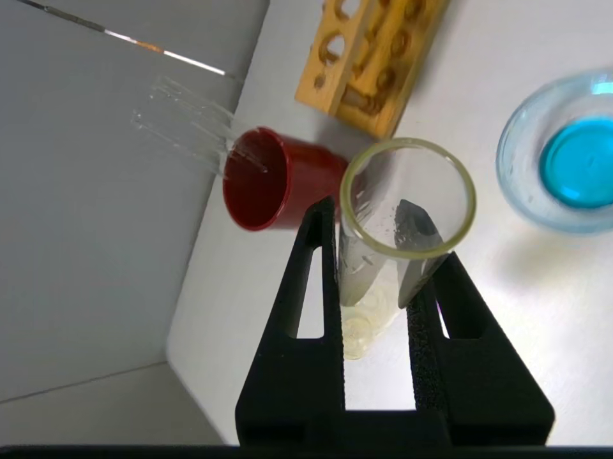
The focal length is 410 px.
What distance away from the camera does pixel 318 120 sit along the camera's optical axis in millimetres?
401

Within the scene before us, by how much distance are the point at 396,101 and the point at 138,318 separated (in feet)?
1.389

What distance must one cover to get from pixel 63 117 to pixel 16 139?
4.2cm

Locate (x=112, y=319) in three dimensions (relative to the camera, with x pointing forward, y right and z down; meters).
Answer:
(0.521, -0.238, 0.111)

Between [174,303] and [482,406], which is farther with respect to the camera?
[174,303]

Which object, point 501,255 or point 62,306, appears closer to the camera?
point 501,255

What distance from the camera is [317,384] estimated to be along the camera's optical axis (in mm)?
74

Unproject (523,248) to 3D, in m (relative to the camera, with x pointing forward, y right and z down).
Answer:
(0.274, 0.149, 0.013)

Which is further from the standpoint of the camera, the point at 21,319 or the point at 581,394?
the point at 21,319

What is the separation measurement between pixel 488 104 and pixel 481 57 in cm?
3.6

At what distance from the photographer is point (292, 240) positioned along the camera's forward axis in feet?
1.385

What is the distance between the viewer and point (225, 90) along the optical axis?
477mm

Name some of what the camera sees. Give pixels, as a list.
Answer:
- empty clear glass tube (193, 131)

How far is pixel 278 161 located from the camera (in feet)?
1.194

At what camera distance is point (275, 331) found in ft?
0.281

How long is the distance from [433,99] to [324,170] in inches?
4.06

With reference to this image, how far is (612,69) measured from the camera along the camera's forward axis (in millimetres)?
240

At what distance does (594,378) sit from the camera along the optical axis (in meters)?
0.244
